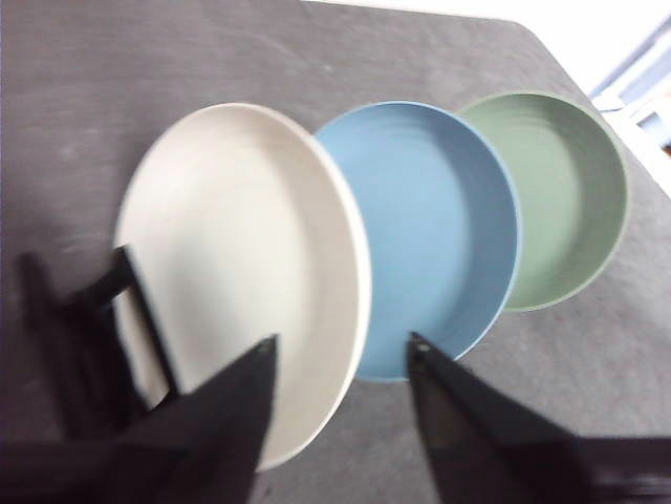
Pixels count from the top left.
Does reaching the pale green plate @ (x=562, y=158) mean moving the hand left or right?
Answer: Right, judging by the image.
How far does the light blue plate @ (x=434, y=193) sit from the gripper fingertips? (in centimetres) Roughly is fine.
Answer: The gap is 25 cm.
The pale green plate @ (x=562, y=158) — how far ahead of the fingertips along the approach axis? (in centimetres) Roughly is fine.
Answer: 33 cm in the pointing direction.
